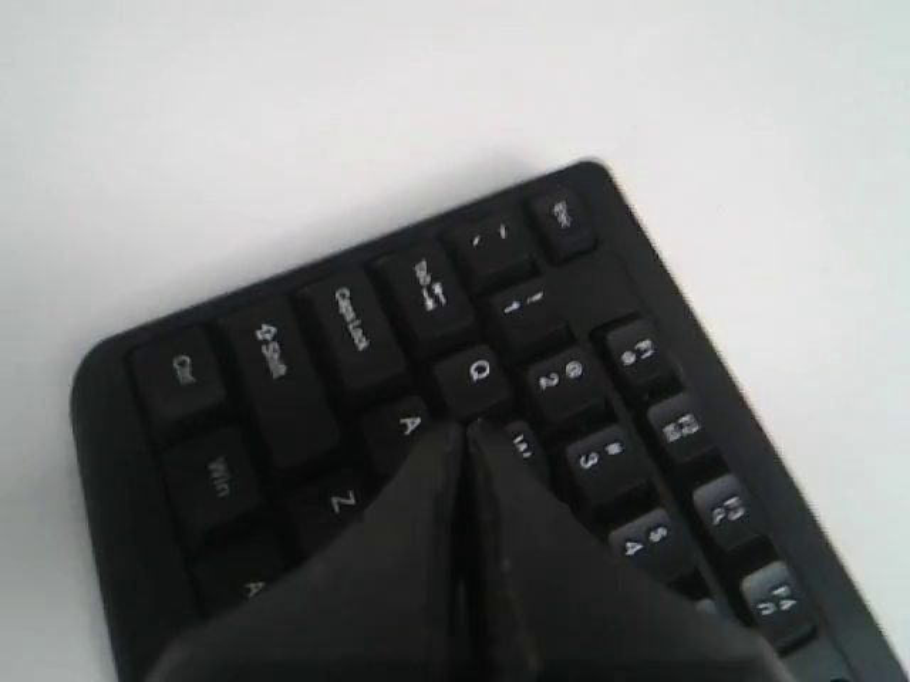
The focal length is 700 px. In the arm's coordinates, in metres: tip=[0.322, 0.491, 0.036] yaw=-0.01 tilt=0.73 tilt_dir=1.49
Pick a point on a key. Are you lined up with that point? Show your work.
Key: at (410, 424)
Where the gripper would land, going straight down: (444, 528)
Error right in the picture ≈ -0.009 m
Error up in the picture ≈ 0.021 m
Picture right, in the arm's axes = (cos(yaw), sin(yaw)) = (cos(-0.01), sin(-0.01)) = (1.000, -0.010)
Picture up, in the arm's axes = (-sin(yaw), cos(yaw)) = (0.010, 1.000)
Move = error right × picture right + error up × picture up = -0.009 × (1.000, -0.010) + 0.021 × (0.010, 1.000) = (-0.009, 0.021) m
Goal = tip + move = (0.322, 0.491) + (-0.009, 0.021) = (0.313, 0.512) m
Length of the move = √((-0.009)² + 0.021²) = 0.023 m
Lined up (within 0.02 m)? 0.023 ≥ 0.02, so no
